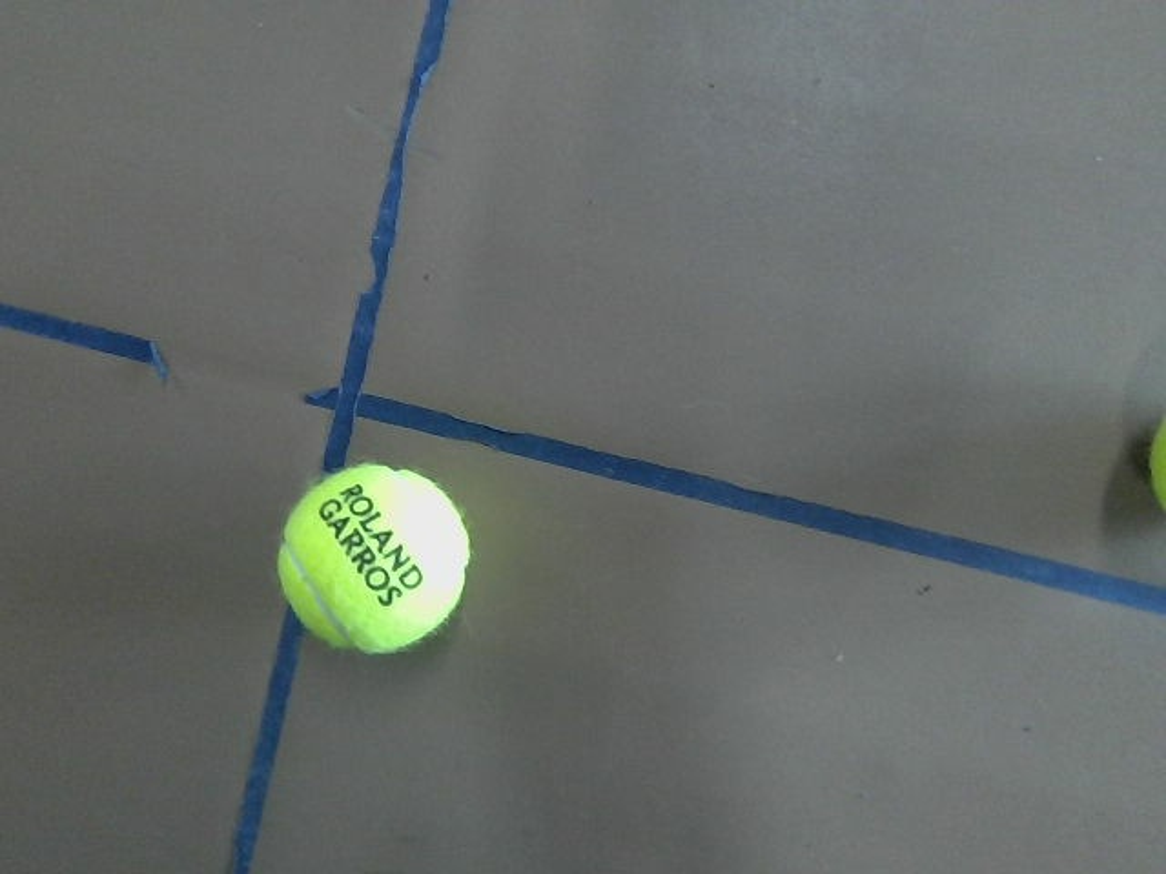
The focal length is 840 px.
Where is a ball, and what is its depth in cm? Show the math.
Pixel: (374, 554)
Edges: (283, 541), (463, 577)
Size in pixels = sqrt((463 - 283)**2 + (577 - 541)**2) = 184 px
Real size ~ 6.7 cm
Distance = focal length * real size / size in pixels = 840 * 6.7 / 184 = 30.6 cm
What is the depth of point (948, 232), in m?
0.329
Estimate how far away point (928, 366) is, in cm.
33.0
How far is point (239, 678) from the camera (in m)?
0.362
